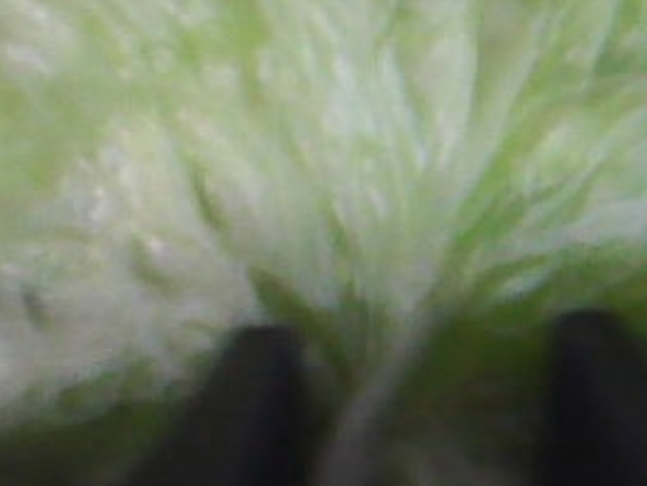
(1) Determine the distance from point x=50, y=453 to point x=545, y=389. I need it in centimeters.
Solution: 4.7cm.
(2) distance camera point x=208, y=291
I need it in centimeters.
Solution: 11.4cm.
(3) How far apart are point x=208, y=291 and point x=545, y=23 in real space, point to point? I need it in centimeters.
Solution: 3.9cm.
